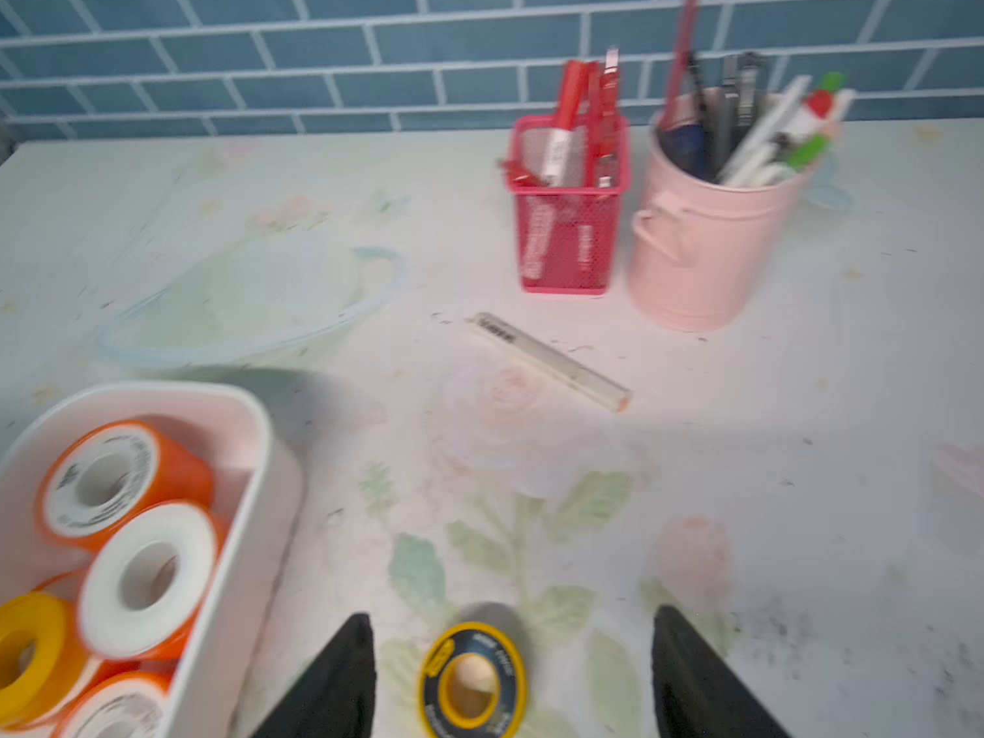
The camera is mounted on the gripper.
Prompt: Along the gripper's forward direction, how far do the fingertips have left to the yellow sealing tape spool at <19, 664>?
A) 16.9 cm
B) 8.1 cm
Response: B

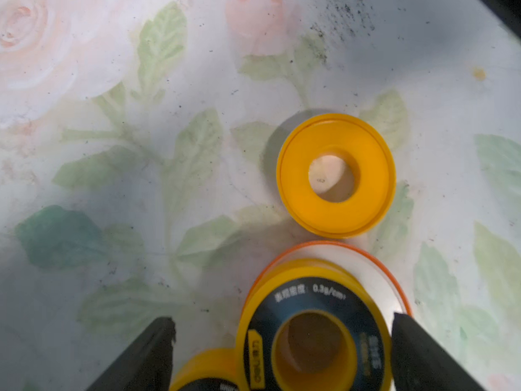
Prompt: Along the gripper's forward direction, how far do the fingertips have left to the plain yellow spool at <341, 135>?
A) 6.3 cm
B) 3.6 cm
Response: A

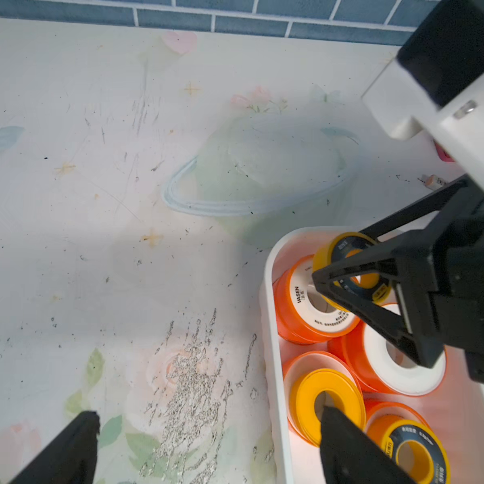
Prompt: Along the gripper's forward direction, how far do the fingertips have left to the white storage box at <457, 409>?
A) 22.3 cm
B) 8.3 cm
C) 5.0 cm
D) 13.6 cm
Response: B

